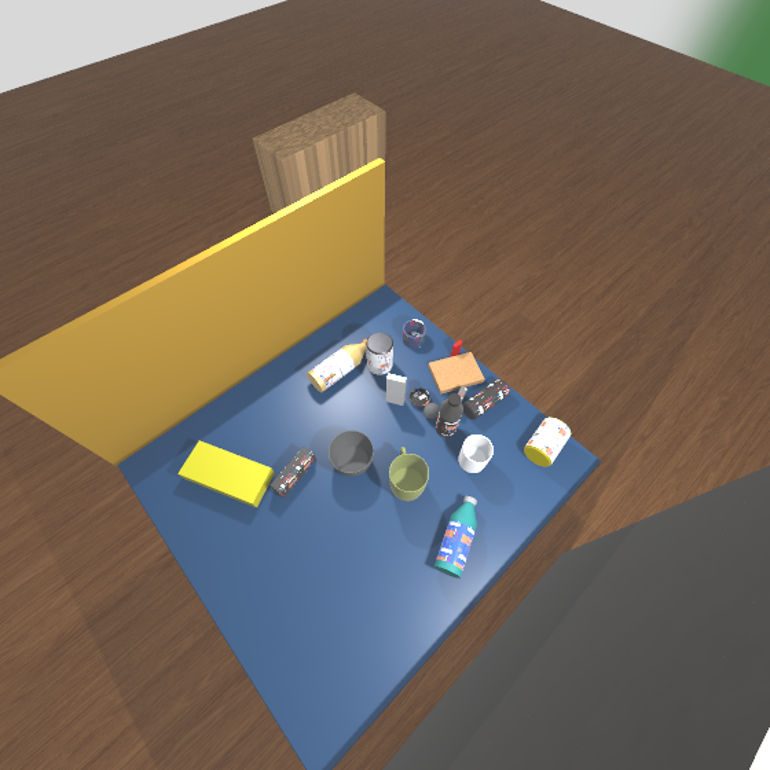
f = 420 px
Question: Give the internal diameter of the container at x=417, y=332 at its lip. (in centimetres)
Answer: 5.9

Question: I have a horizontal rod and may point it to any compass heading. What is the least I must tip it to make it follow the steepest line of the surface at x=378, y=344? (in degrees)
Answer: 1

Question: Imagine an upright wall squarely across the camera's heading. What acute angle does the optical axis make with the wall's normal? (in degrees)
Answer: 60

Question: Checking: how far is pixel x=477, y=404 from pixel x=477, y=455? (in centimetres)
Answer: 13.2

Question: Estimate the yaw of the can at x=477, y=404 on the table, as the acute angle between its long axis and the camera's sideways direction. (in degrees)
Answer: 37

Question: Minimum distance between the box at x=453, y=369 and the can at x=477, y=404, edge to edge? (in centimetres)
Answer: 2.5

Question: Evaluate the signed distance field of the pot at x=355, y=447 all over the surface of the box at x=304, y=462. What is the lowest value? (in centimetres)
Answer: 4.1

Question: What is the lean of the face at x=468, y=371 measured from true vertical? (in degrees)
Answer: 90

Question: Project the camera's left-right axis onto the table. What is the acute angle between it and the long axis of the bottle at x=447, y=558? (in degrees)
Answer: 67

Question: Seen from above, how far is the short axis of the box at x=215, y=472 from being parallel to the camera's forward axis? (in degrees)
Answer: 21

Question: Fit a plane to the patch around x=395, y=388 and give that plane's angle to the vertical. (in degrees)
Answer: 1

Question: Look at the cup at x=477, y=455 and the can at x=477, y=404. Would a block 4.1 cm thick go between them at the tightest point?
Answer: Yep

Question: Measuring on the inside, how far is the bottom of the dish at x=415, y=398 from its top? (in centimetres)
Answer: 1.2

